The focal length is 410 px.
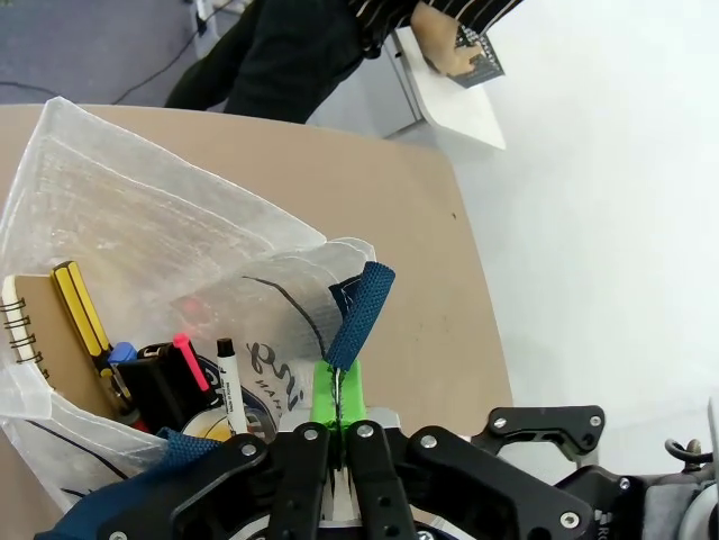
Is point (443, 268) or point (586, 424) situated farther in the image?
point (443, 268)

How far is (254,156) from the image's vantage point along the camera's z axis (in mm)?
433

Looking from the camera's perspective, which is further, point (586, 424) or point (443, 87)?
point (443, 87)

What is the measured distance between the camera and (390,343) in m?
0.544

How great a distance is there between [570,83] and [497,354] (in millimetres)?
1001

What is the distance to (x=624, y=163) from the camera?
43.18 inches

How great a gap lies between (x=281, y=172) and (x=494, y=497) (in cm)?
43.4

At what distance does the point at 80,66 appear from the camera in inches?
41.70

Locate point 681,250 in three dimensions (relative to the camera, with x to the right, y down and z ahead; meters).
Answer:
(1.023, -0.081, 1.005)

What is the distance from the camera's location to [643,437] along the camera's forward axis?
1.099m

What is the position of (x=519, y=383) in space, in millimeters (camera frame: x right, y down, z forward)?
(594, 397, 1396)

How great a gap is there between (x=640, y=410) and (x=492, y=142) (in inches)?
41.13

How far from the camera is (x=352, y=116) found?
1550mm

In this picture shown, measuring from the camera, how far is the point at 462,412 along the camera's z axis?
65.4cm

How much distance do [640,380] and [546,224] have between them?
640 millimetres

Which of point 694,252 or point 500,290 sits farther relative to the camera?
point 500,290

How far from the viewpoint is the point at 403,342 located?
56.9 cm

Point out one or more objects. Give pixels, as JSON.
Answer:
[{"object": "notebook", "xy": [45, 349]}]
